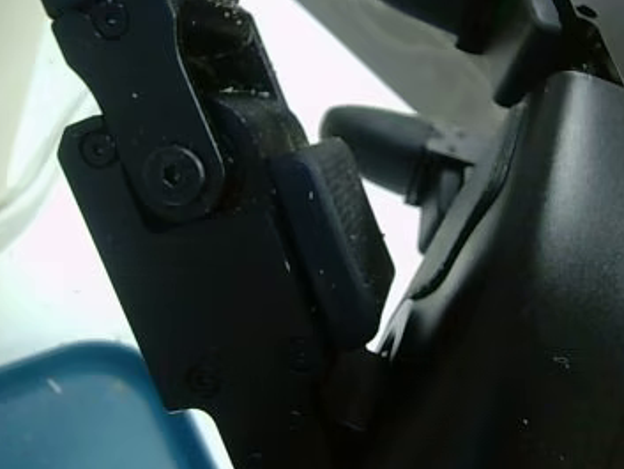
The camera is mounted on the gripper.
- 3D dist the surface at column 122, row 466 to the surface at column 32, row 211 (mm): 120
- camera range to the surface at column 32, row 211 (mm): 261
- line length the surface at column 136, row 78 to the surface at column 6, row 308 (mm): 194
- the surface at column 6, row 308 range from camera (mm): 232
